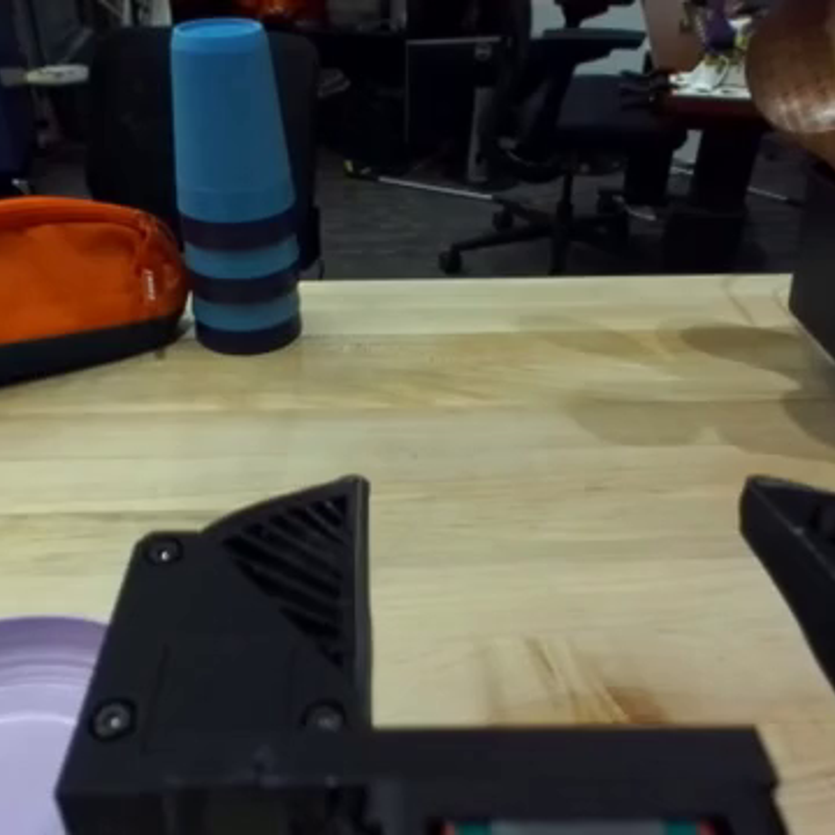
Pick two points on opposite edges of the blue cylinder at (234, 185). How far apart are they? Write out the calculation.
Real size ≈ 7.2 cm
Endpoints: (176, 190), (292, 181)
Size in the image = √((292 − 176)² + (190 − 181)²) = 116 px
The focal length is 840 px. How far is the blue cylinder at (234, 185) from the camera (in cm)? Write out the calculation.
Depth = focal length × real size ÷ size in the image = 840 × 7.2 ÷ 116 = 52.1 cm
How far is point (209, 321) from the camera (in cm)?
56.9
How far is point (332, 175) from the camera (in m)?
3.466
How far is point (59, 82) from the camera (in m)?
3.429
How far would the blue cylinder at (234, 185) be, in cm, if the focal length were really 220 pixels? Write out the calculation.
Depth = focal length × real size ÷ size in the image = 220 × 7.2 ÷ 116 = 13.7 cm
